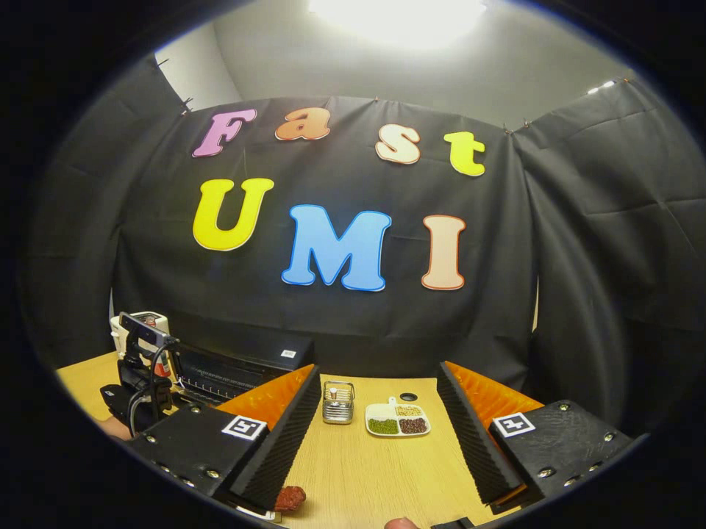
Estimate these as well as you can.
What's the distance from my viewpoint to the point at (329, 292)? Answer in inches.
Around 29.2 inches.

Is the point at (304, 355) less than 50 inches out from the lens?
yes

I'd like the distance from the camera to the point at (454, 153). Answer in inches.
32.6 inches, roughly.

